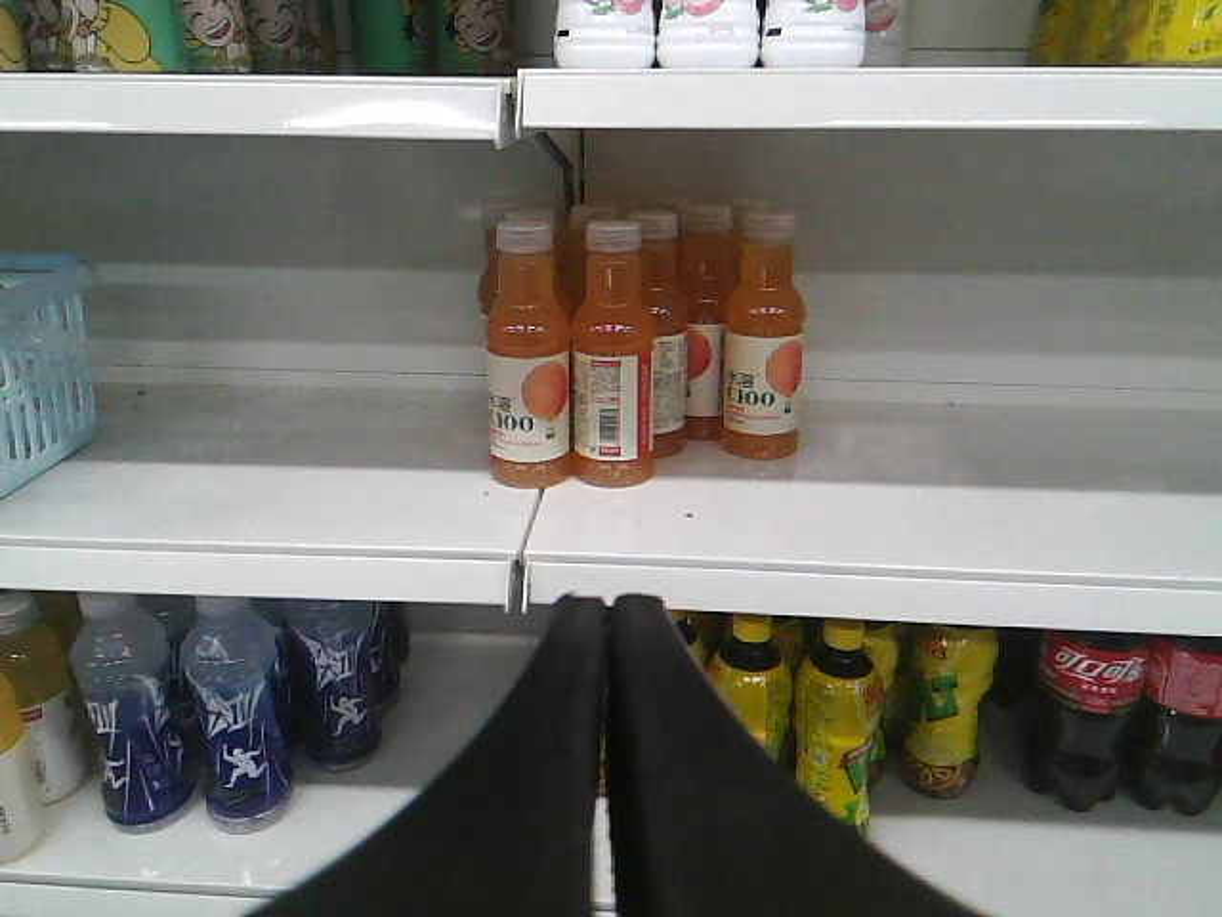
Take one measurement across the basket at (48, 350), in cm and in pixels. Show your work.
True size ≈ 17.5 cm
Opposite edges: (48, 255), (48, 467)
Apparent size = 467 - 255 = 212 px
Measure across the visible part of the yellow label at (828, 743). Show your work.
True size ≈ 5.2 cm
Opposite edges: (799, 740), (869, 749)
Apparent size = √((869 - 799)² + (749 - 740)²) = 71 px
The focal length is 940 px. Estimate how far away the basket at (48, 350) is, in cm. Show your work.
Depth = focal length · true size / apparent size = 940 · 17.5 / 212 = 77.6 cm
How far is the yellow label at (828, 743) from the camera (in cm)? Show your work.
Depth = focal length · true size / apparent size = 940 · 5.2 / 71 = 68.8 cm
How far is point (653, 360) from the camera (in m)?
0.726
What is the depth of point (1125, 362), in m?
0.881
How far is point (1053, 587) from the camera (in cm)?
59.4
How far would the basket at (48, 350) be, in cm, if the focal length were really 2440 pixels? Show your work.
Depth = focal length · true size / apparent size = 2440 · 17.5 / 212 = 201.4 cm
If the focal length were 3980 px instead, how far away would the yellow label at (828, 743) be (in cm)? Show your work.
Depth = focal length · true size / apparent size = 3980 · 5.2 / 71 = 291.5 cm
